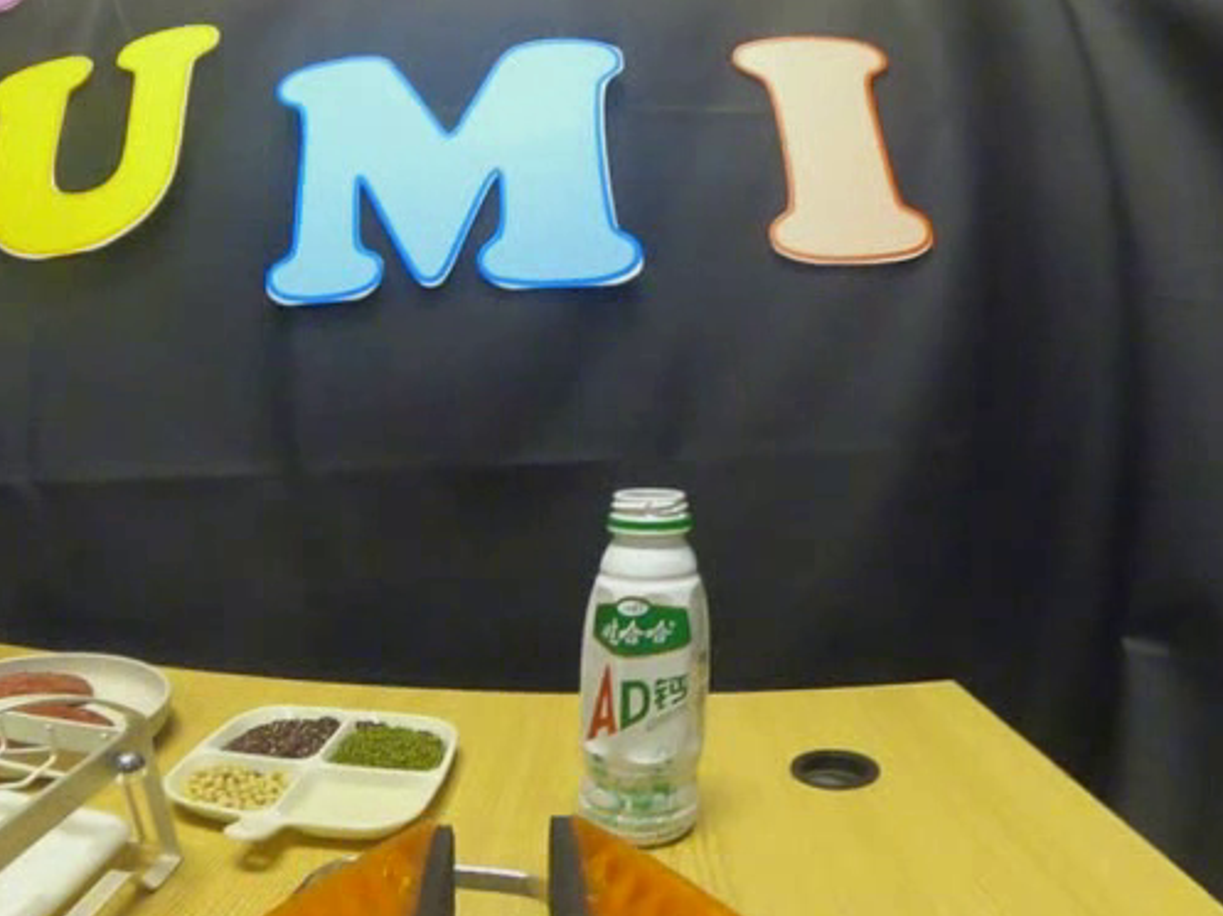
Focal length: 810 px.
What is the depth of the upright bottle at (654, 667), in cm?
37.3
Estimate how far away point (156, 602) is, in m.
0.741
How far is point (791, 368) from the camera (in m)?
0.685
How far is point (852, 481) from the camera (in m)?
0.689
